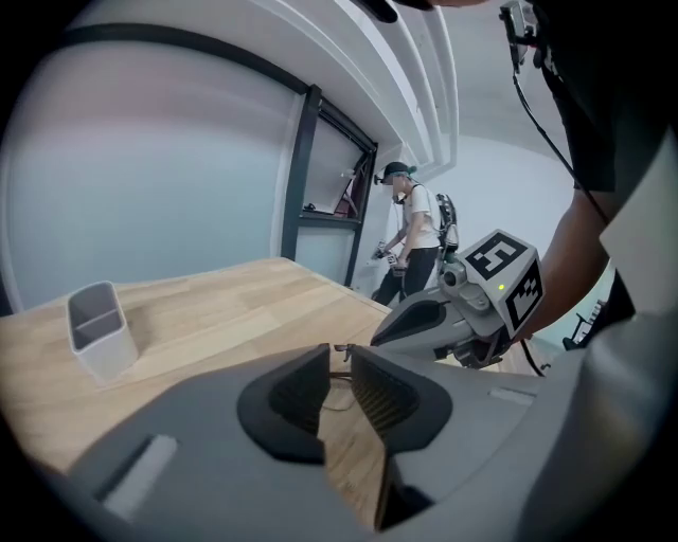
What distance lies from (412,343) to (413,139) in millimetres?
2265

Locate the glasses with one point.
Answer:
[341, 346]

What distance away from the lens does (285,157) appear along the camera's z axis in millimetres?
869

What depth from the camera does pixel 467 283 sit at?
0.146 m

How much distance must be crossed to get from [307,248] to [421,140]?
1863mm

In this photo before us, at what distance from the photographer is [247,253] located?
926 millimetres

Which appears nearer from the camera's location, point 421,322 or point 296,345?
point 421,322

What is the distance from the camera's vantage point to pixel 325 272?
65.91 inches

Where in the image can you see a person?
(412, 237)

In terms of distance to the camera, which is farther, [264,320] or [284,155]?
[284,155]

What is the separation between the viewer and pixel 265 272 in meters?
0.508

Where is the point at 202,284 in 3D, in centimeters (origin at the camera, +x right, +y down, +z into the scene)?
(-37.2, 4.4, 36.0)

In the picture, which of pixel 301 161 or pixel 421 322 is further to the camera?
pixel 301 161

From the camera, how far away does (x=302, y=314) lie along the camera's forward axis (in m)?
0.336

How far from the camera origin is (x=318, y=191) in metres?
1.479

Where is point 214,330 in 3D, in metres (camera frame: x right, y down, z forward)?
(-0.223, 0.113, 0.234)

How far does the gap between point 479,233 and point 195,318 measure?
2869 millimetres

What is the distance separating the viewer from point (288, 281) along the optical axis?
0.480m

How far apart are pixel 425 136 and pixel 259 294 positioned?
2283 mm
